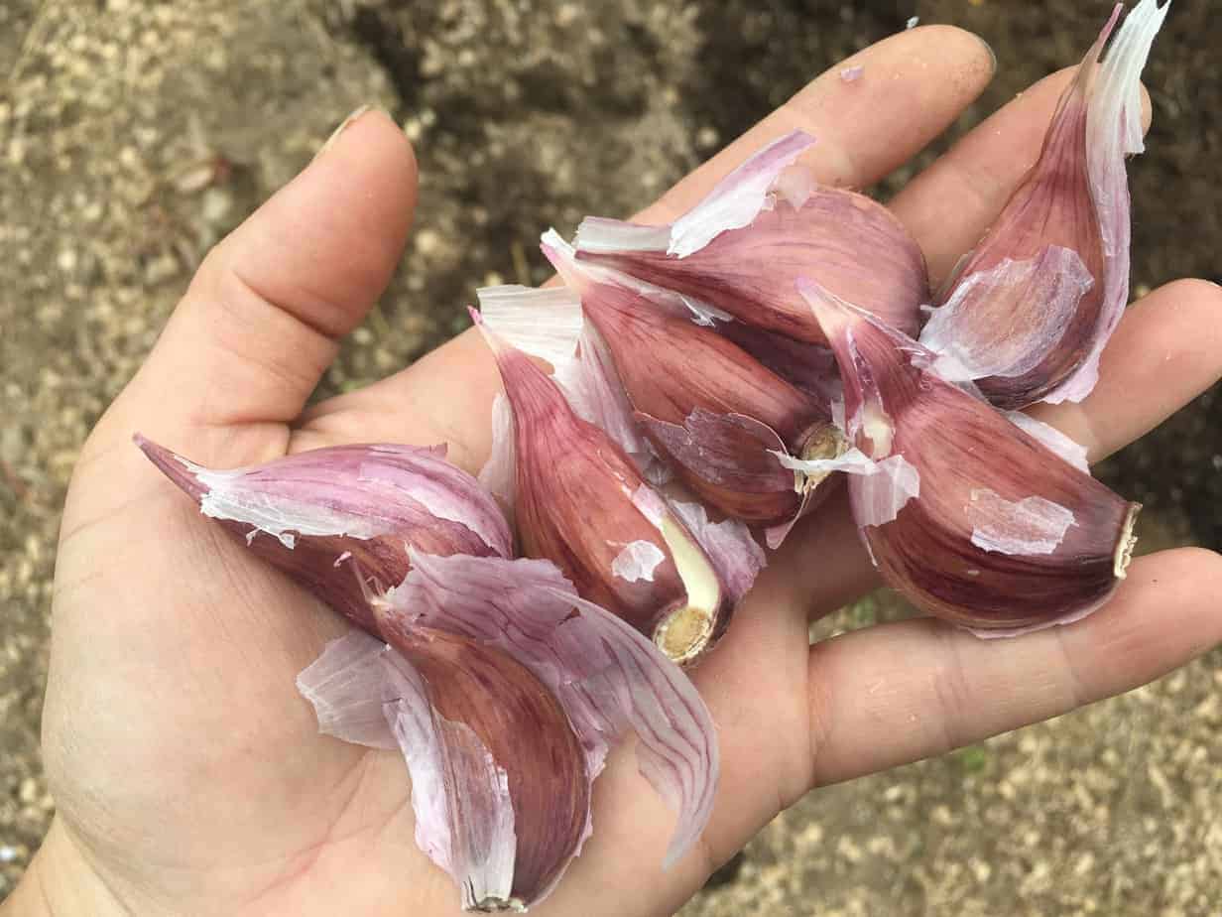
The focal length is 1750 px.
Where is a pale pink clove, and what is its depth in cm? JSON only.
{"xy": [345, 512], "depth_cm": 18.0}
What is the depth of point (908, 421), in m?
0.180
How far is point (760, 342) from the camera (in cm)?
19.2
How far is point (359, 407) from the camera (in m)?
0.208
